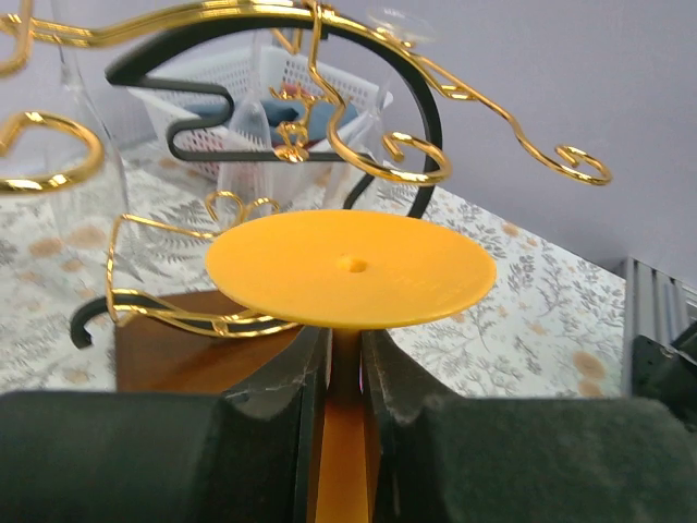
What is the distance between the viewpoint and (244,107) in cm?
35.8

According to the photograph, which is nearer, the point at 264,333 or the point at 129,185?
the point at 264,333

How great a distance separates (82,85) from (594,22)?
0.64 meters

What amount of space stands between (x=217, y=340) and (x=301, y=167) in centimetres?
22.8

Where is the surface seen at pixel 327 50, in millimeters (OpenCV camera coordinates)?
(-44, -403, 783)

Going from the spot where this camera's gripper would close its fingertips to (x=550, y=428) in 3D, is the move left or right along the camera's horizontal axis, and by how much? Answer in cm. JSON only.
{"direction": "right", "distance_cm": 1.9}

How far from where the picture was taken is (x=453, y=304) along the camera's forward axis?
93 mm

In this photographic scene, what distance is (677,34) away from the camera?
546 millimetres

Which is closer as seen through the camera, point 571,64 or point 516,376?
point 516,376

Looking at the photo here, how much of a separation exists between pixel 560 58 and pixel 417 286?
26.43 inches

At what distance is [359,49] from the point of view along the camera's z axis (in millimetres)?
753

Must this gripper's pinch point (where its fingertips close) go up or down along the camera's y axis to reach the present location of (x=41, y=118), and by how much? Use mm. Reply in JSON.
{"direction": "up", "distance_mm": 63}

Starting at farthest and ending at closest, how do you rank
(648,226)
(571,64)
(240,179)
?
(648,226) > (571,64) > (240,179)

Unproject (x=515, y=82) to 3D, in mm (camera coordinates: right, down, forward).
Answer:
(259, -290, 659)

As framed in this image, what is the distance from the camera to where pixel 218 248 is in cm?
10.9

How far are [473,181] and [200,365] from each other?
1.924 ft

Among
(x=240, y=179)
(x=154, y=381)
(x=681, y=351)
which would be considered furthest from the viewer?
(x=681, y=351)

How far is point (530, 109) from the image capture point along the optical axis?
0.67 metres

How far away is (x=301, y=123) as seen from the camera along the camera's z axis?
26.8 cm

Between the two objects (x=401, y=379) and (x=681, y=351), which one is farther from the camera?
(x=681, y=351)

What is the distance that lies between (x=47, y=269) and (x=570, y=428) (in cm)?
49.2

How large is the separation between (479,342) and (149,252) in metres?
0.38

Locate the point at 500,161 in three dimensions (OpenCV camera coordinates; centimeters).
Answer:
(25.8, -18.2, 72.9)

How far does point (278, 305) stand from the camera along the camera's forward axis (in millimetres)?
88

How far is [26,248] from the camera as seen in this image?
0.42 metres

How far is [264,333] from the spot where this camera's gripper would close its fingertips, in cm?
25.9

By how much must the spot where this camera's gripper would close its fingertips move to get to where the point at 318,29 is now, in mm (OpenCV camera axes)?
(-13, -142, 70)
